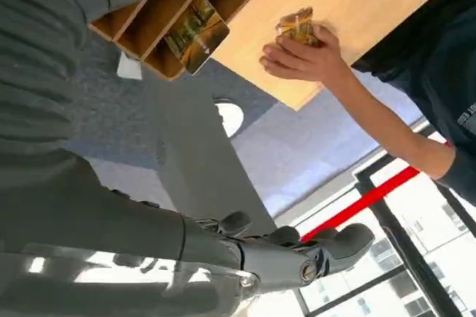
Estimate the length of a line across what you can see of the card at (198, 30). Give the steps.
Physical size ≈ 5.4 cm
Endpoints: (177, 57), (215, 11)
Size in the image = √((215 − 177)² + (57 − 11)²) = 60 px
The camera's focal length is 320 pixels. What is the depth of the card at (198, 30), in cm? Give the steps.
Distance from the camera = focal length × physical size ÷ size in the image = 320 × 5.4 ÷ 60 = 28.8 cm
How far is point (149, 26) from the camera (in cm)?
27.5
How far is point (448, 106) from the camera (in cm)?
75.3
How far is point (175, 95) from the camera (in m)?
1.06
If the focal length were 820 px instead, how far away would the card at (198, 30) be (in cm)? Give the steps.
Distance from the camera = focal length × physical size ÷ size in the image = 820 × 5.4 ÷ 60 = 73.8 cm
